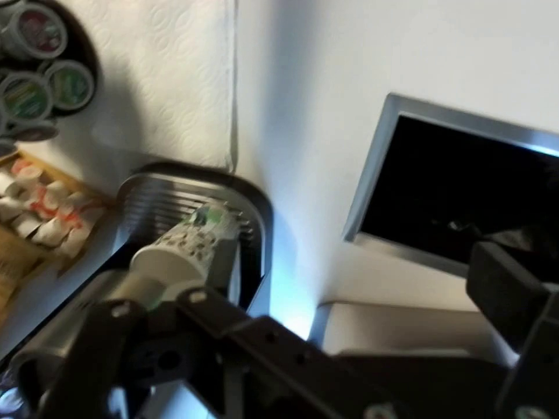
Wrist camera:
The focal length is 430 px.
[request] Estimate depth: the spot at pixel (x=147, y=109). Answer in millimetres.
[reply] 501 mm
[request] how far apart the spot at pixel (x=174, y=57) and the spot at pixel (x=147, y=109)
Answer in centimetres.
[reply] 7.5 cm
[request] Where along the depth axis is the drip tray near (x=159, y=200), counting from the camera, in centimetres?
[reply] 53.5 cm
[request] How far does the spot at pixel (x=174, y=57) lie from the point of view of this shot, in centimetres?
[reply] 46.0 cm
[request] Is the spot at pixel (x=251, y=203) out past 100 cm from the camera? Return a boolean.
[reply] false
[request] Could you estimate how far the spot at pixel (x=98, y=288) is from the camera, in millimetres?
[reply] 337 mm
